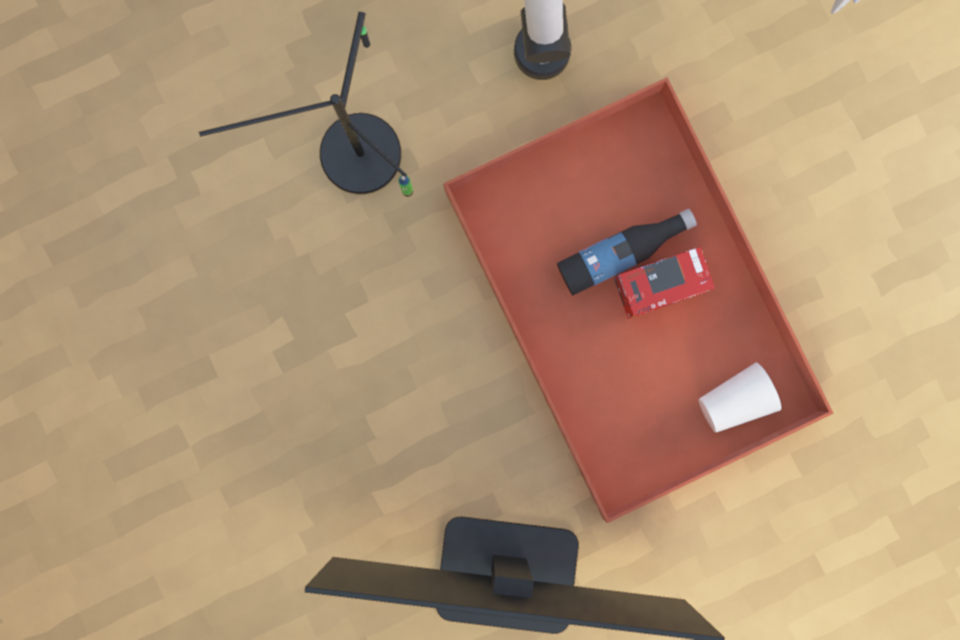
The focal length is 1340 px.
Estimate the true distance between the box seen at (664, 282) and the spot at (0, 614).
3.9 feet
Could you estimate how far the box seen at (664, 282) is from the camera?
7.0 feet
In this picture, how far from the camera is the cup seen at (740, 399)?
7.0 feet
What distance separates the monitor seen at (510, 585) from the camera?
6.2 feet
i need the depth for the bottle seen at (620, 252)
7.0 feet
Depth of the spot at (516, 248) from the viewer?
7.3 feet
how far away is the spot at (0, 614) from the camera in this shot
7.1 feet
